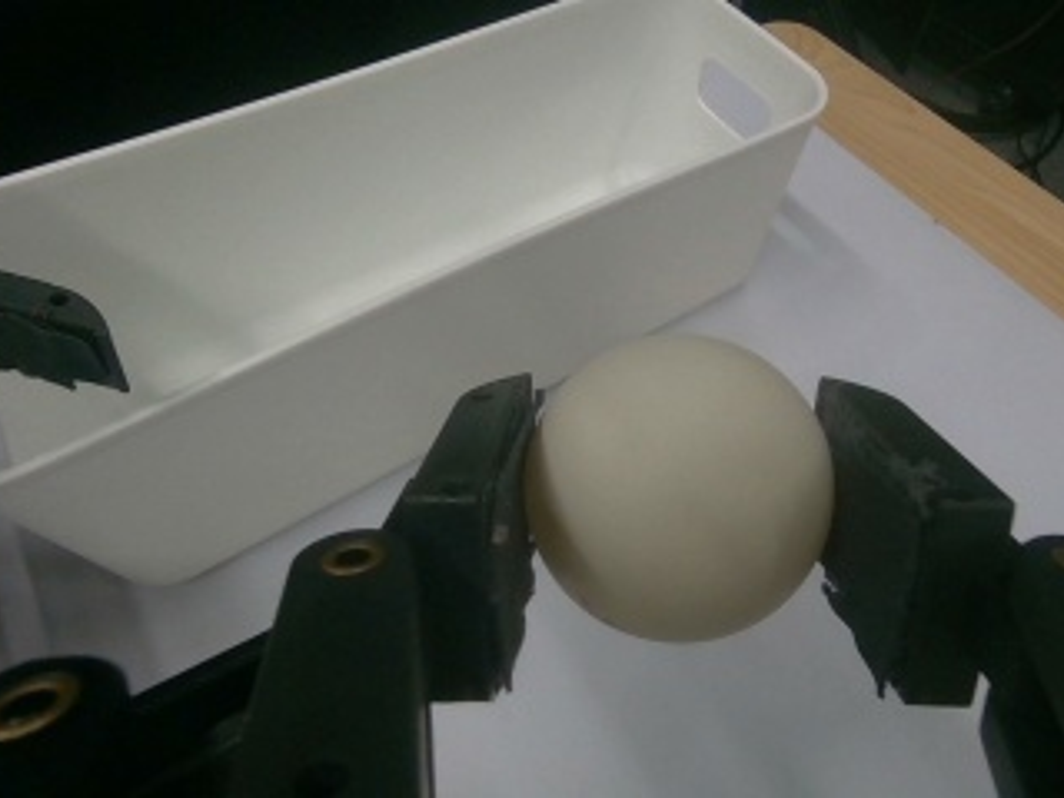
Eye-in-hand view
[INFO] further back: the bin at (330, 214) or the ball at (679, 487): The bin
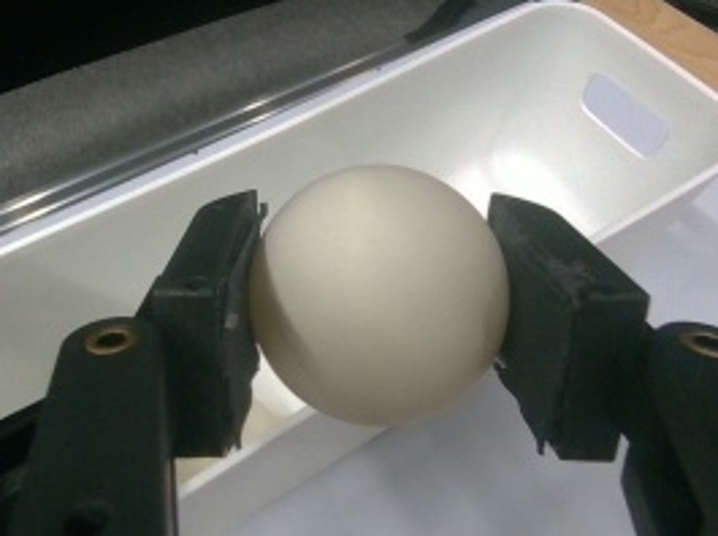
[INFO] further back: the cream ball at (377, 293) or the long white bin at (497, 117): The long white bin
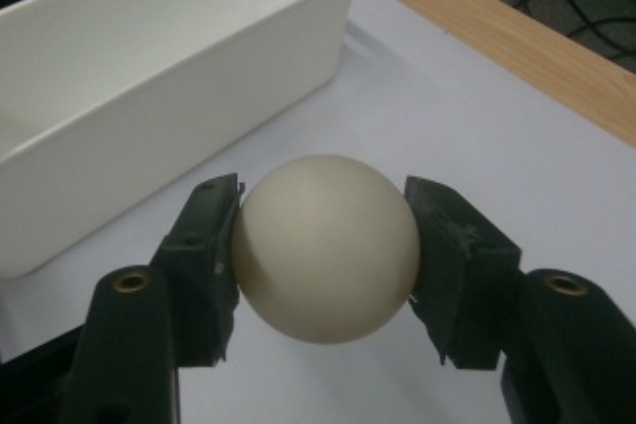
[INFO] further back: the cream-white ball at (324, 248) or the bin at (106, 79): The bin
